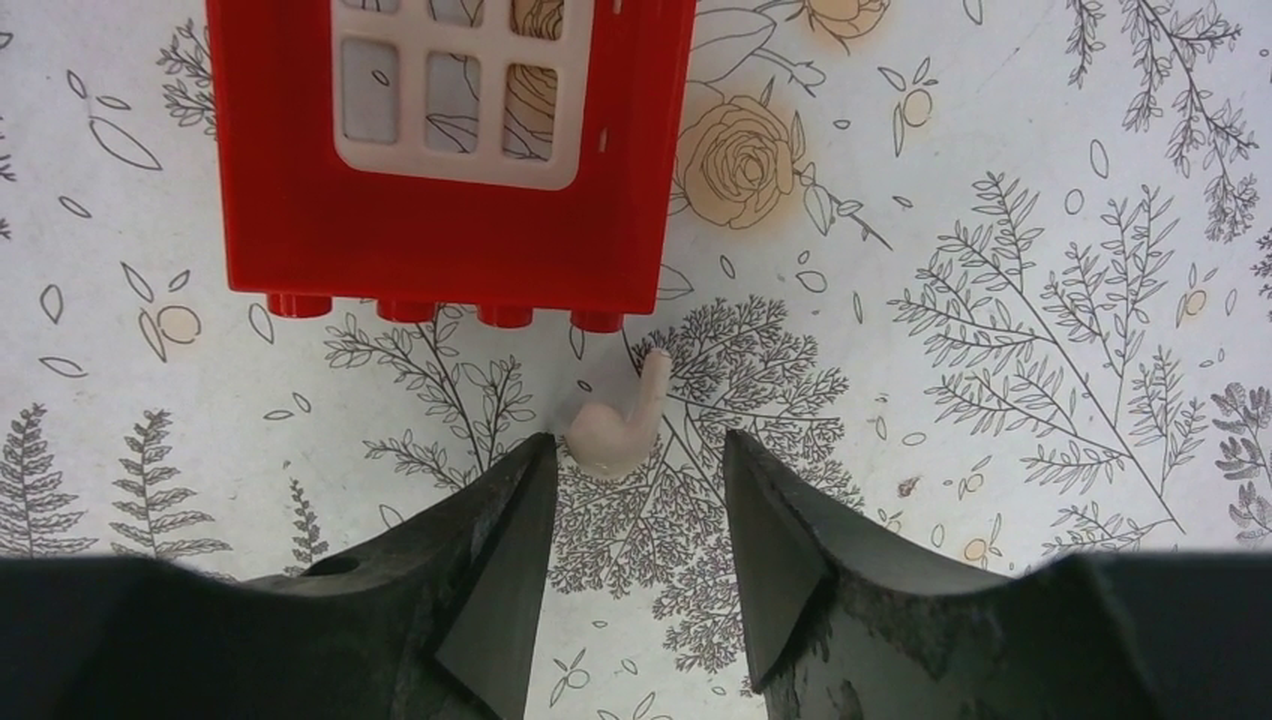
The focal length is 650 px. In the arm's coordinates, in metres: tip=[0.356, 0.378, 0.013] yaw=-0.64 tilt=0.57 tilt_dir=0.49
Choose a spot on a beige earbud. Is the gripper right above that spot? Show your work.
Beige earbud: at (606, 441)
Going straight down, the gripper lands at: (632, 436)
Offset right in the picture ≈ -0.006 m
Offset up in the picture ≈ 0.000 m
Picture right, in the arm's axes = (cos(yaw), sin(yaw)) = (cos(-0.64), sin(-0.64)) = (0.802, -0.597)
Picture up, in the arm's axes = (-sin(yaw), cos(yaw)) = (0.597, 0.802)
Move = offset right × picture right + offset up × picture up = -0.006 × (0.802, -0.597) + 0.000 × (0.597, 0.802) = (-0.005, 0.004) m
New position = tip + move = (0.356, 0.378) + (-0.005, 0.004) = (0.351, 0.382) m
Distance to move = √((-0.005)² + 0.004²) = 0.006 m
Lined up (within 0.02 m)? 0.006 < 0.02, so yes
